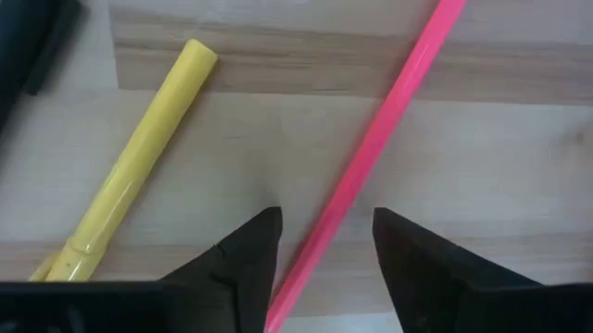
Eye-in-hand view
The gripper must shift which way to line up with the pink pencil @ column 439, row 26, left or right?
Right.
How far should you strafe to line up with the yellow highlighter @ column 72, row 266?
Left 8.3 centimetres.
